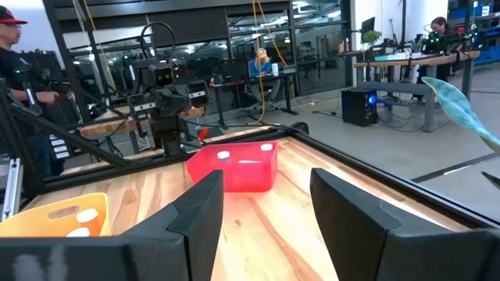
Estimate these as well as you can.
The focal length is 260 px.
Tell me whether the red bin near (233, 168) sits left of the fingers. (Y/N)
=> Y
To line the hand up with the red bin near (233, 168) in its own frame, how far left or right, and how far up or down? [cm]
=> 4.1 cm left, 17.7 cm down.
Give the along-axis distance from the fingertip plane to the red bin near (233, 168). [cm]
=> Approx. 35.4 cm.
